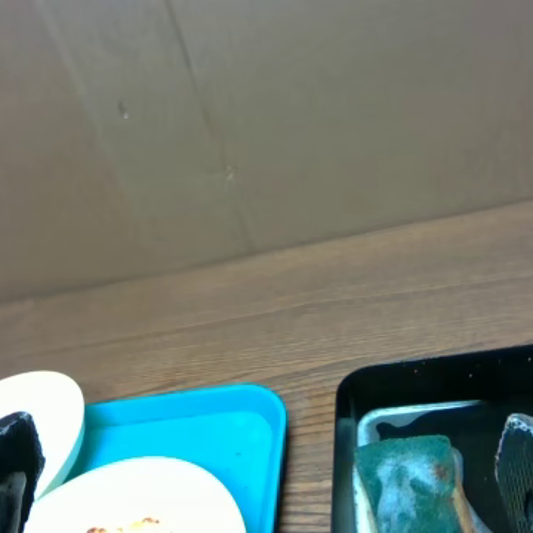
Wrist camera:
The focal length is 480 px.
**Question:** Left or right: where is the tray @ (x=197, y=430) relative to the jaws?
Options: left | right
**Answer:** left

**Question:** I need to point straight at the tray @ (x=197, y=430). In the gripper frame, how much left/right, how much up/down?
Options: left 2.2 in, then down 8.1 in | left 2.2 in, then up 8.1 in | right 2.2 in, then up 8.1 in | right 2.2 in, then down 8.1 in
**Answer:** left 2.2 in, then down 8.1 in

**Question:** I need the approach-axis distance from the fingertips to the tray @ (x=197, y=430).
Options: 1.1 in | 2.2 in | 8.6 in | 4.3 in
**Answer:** 8.6 in

